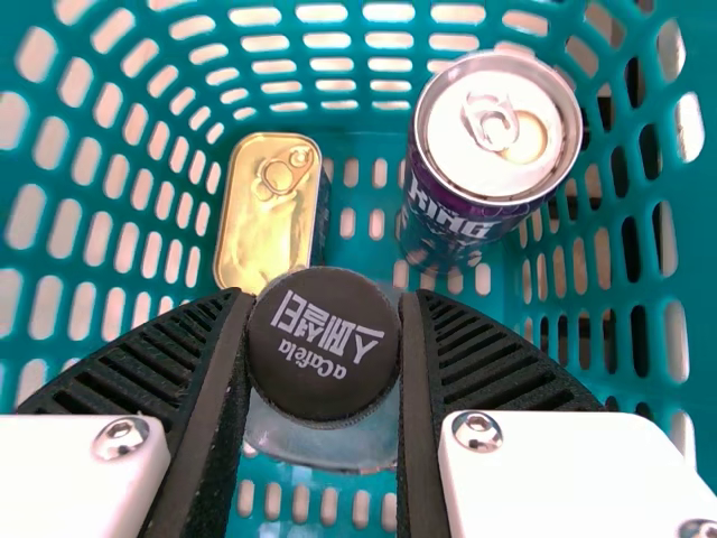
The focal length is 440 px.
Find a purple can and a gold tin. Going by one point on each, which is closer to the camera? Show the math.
Purple can: pixel (492, 145), depth ≈ 14.4 cm
Gold tin: pixel (267, 201), depth ≈ 25.7 cm
Depths: 14.4 < 25.7
Answer: purple can
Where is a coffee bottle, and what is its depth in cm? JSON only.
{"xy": [323, 358], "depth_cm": 10.4}
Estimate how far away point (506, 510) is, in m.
0.06
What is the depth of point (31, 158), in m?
0.17
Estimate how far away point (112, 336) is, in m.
0.21
